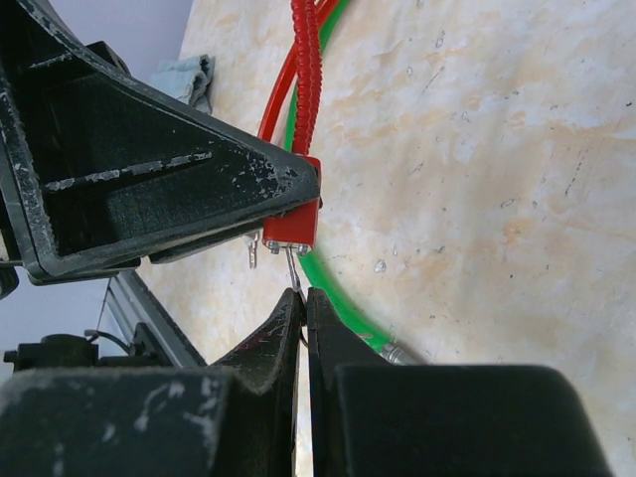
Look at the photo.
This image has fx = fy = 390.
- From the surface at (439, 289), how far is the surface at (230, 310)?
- approx. 9.0 in
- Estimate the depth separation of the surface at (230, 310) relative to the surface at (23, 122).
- approx. 10.7 in
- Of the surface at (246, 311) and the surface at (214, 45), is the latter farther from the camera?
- yes
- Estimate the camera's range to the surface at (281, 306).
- approx. 4.7 in
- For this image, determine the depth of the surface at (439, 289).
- approx. 8.5 in
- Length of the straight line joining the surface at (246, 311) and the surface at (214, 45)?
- approx. 14.3 in
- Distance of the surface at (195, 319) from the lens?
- approx. 17.0 in
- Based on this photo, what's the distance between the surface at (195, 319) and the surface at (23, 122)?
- approx. 13.8 in
